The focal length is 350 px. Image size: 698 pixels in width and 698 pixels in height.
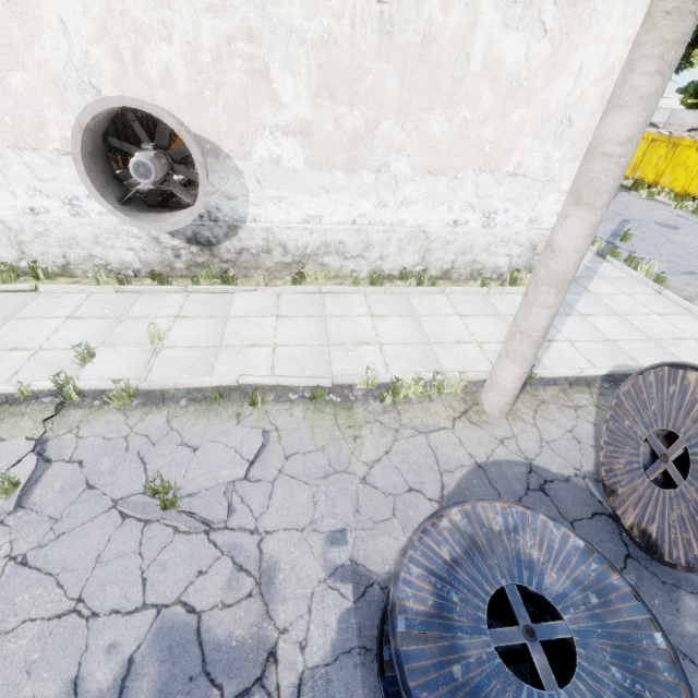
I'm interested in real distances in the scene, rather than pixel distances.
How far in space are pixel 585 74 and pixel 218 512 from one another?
9.71m

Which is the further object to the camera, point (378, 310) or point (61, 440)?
point (378, 310)

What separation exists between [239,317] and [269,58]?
463 centimetres

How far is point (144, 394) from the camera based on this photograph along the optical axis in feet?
17.6

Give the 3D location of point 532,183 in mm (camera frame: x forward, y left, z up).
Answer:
(7867, -4143, 3725)

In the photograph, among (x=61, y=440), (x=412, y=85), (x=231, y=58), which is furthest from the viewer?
(x=412, y=85)

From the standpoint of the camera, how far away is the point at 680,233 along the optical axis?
1374cm

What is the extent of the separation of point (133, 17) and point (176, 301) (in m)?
4.70

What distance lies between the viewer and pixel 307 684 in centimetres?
293

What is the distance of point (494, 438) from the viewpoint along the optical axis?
16.8ft

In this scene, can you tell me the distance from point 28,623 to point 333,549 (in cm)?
279

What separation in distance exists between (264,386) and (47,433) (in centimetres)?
290

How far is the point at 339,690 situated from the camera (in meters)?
2.91

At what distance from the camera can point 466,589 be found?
2.78 m

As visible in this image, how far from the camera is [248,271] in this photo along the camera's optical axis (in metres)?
8.41

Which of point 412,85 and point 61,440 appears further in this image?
point 412,85

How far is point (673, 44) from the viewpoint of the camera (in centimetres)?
282

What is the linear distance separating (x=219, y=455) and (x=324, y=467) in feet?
4.51

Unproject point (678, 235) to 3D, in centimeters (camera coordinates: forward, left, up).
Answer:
(1362, -1287, 445)

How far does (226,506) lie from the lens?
3.99 m

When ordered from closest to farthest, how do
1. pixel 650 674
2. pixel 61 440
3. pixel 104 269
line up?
pixel 650 674
pixel 61 440
pixel 104 269

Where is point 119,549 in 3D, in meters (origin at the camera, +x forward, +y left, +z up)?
(3.64, 2.40, -2.09)

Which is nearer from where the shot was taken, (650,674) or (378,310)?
(650,674)
